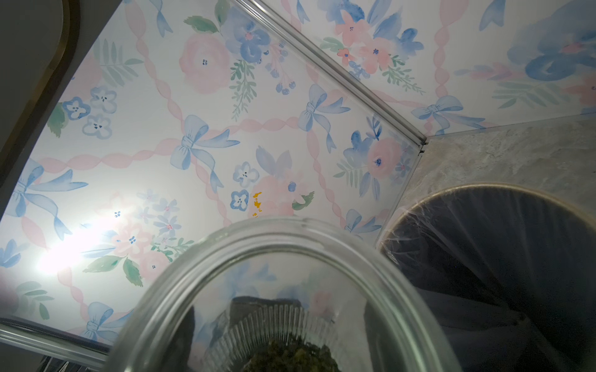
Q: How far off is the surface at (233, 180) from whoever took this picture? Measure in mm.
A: The surface at (233, 180) has a depth from the camera of 612 mm.
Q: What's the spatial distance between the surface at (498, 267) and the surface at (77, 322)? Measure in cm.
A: The 3D distance between the surface at (498, 267) and the surface at (77, 322) comes to 93.0 cm.
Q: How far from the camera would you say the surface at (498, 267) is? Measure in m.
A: The surface at (498, 267) is at a depth of 0.290 m.
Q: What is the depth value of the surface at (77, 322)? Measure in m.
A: Relative to the camera, the surface at (77, 322) sits at a depth of 0.561 m.
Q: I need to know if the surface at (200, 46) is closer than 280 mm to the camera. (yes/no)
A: No
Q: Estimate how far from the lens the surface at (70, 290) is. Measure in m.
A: The estimated depth of the surface at (70, 290) from the camera is 0.545 m.
